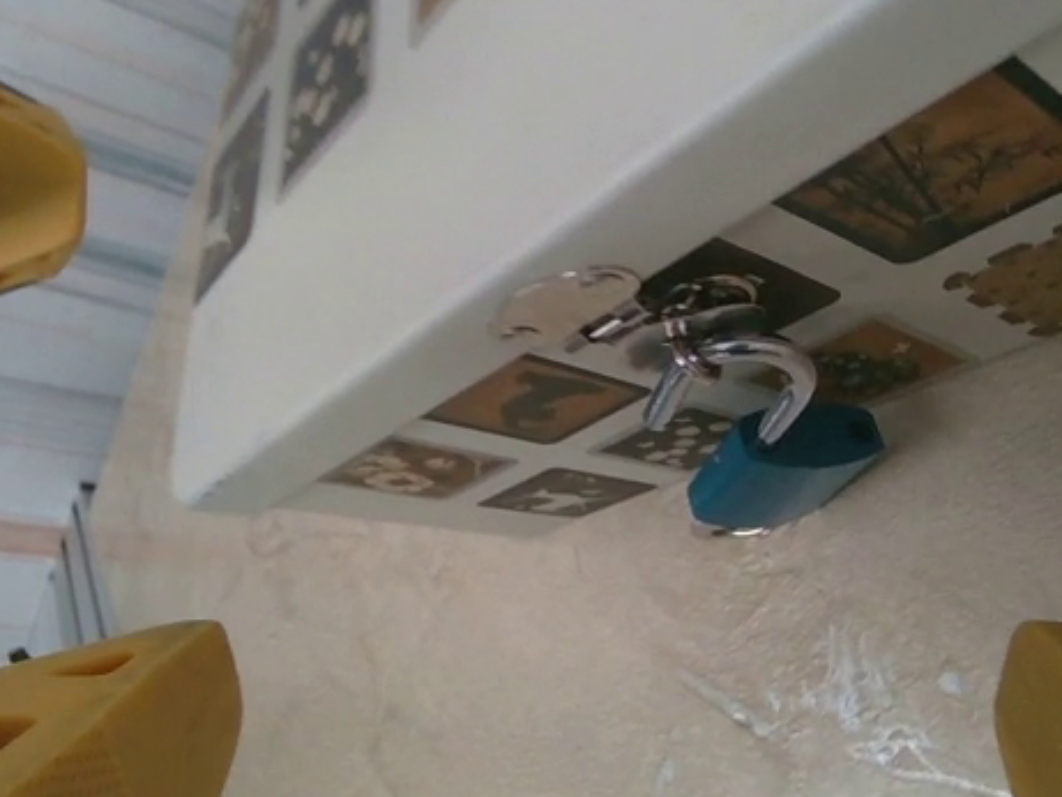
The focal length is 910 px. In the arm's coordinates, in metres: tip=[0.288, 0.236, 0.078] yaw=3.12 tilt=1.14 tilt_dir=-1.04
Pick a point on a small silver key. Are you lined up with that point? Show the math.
Small silver key: pixel (563, 305)
Where the gripper would land if it went straight down: (958, 689)
Offset right in the picture ≈ -0.002 m
Offset up in the picture ≈ 0.040 m
Picture right, in the arm's axes = (cos(yaw), sin(yaw)) = (cos(3.12), sin(3.12)) = (-1.000, 0.022)
Picture up, in the arm's axes = (-sin(yaw), cos(yaw)) = (-0.022, -1.000)
Move = offset right × picture right + offset up × picture up = -0.002 × (-1.000, 0.022) + 0.040 × (-0.022, -1.000) = (0.001, -0.040) m
Target = tip + move = (0.288, 0.236) + (0.001, -0.040) = (0.289, 0.196) m
Distance to move = √(0.001² + (-0.040)²) = 0.040 m
Lined up (within 0.02 m)? 0.040 ≥ 0.02, so no
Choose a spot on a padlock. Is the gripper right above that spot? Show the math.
Padlock: pixel (786, 459)
Where the gripper would land if it went straight down: (958, 689)
Offset right in the picture ≈ -0.009 m
Offset up in the picture ≈ 0.032 m
Picture right, in the arm's axes = (cos(yaw), sin(yaw)) = (cos(3.12), sin(3.12)) = (-1.000, 0.022)
Picture up, in the arm's axes = (-sin(yaw), cos(yaw)) = (-0.022, -1.000)
Move = offset right × picture right + offset up × picture up = -0.009 × (-1.000, 0.022) + 0.032 × (-0.022, -1.000) = (0.008, -0.032) m
Target = tip + move = (0.288, 0.236) + (0.008, -0.032) = (0.296, 0.204) m
Distance to move = √(0.008² + (-0.032)²) = 0.033 m
Lined up (within 0.02 m)? 0.033 ≥ 0.02, so no
